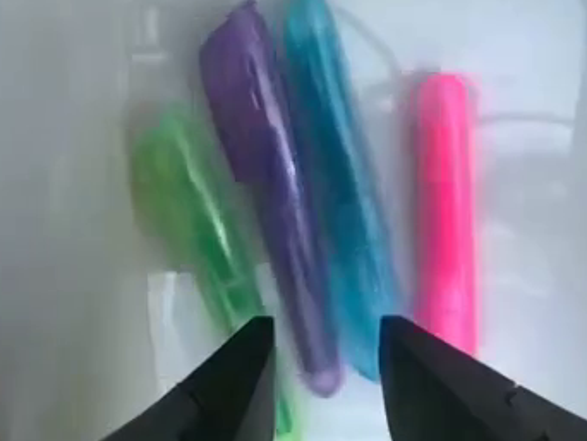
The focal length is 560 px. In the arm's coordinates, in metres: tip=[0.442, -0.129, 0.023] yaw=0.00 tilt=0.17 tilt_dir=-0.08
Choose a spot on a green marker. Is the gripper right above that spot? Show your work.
Green marker: pixel (182, 189)
Where the gripper would land: (314, 308)
Error right in the image ~ -0.027 m
Error up in the image ~ 0.027 m
Image right, in the arm's axes = (cos(yaw), sin(yaw)) = (cos(0.00), sin(0.00)) = (1.000, 0.000)
Image up, in the arm's axes = (-sin(yaw), cos(yaw)) = (0.000, 1.000)
Move = error right * image right + error up * image up = -0.027 * (1.000, 0.000) + 0.027 * (0.000, 1.000) = (-0.027, 0.027) m
Target = tip + move = (0.442, -0.129) + (-0.027, 0.027) = (0.415, -0.102) m
Distance to move = sqrt((-0.027)**2 + 0.027**2) = 0.038 m
Lined up (within 0.02 m)? 0.038 >= 0.02, so no
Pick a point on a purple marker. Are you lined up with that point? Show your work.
Purple marker: pixel (244, 83)
Where the gripper would land: (314, 308)
Error right in the image ~ -0.014 m
Error up in the image ~ 0.049 m
Image right, in the arm's axes = (cos(yaw), sin(yaw)) = (cos(0.00), sin(0.00)) = (1.000, 0.000)
Image up, in the arm's axes = (-sin(yaw), cos(yaw)) = (0.000, 1.000)
Move = error right * image right + error up * image up = -0.014 * (1.000, 0.000) + 0.049 * (0.000, 1.000) = (-0.014, 0.049) m
Target = tip + move = (0.442, -0.129) + (-0.014, 0.049) = (0.428, -0.080) m
Distance to move = sqrt((-0.014)**2 + 0.049**2) = 0.051 m
Lined up (within 0.02 m)? 0.051 >= 0.02, so no
